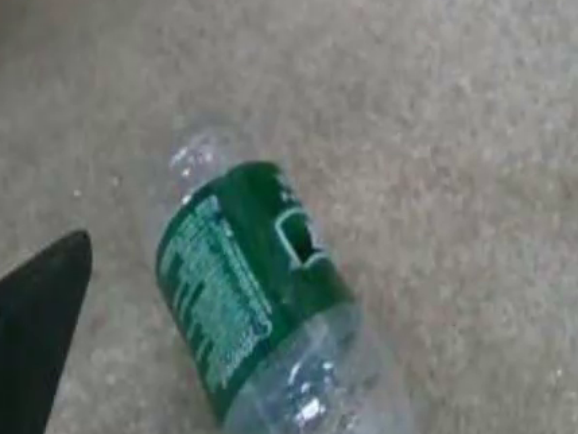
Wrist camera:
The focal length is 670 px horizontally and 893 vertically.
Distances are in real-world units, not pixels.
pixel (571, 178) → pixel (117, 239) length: 21.7 cm
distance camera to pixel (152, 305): 28.9 cm
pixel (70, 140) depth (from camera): 33.2 cm
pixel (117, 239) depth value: 30.5 cm
